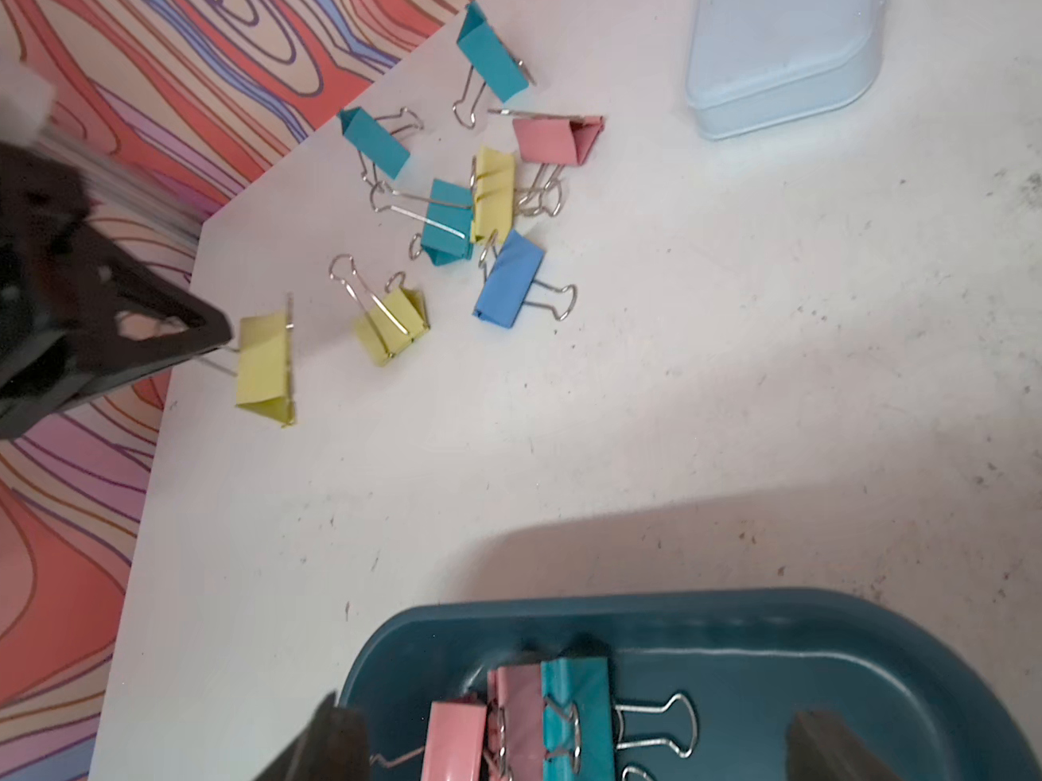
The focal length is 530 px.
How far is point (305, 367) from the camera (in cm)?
45.6
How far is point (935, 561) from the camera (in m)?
0.195
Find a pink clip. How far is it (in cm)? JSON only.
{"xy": [513, 680], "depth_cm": 24.1}
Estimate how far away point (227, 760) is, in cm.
37.1
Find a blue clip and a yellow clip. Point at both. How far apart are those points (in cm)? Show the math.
Blue clip: pixel (577, 683), depth ≈ 22.8 cm
Yellow clip: pixel (492, 183), depth ≈ 34.9 cm
Offset across the image ≈ 25.9 cm
Depth offset = 34.9 − 22.8 = 12.1 cm
Distance = √(offset across the image² + depth offset²) = √(25.9² + 12.1²) = 28.6 cm
